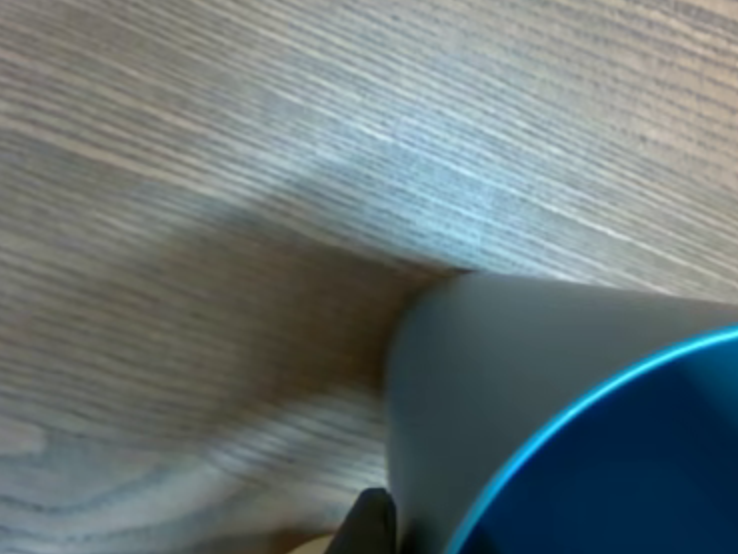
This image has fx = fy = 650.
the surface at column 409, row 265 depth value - 9.4 inches
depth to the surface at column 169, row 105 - 8.6 inches
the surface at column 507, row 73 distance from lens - 9.4 inches
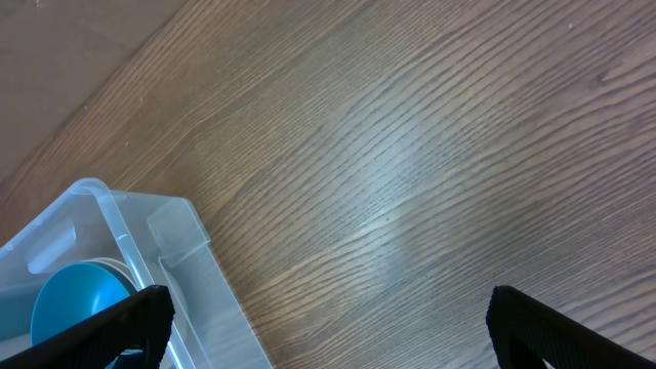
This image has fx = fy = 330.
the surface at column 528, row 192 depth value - 12.6 inches
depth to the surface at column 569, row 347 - 2.5 inches
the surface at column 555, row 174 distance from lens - 12.3 inches
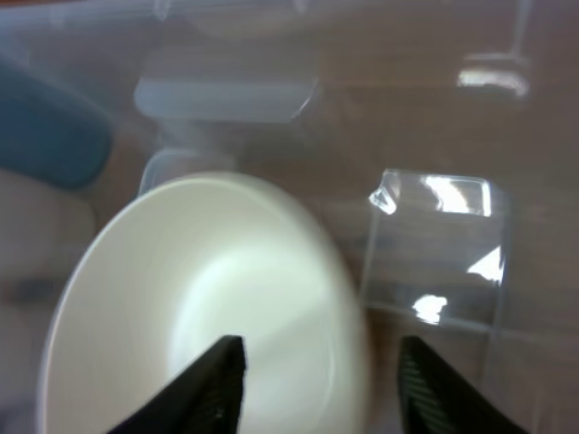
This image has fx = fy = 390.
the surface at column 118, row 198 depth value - 12.2 inches
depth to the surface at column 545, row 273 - 7.3 inches
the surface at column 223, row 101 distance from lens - 6.4 inches
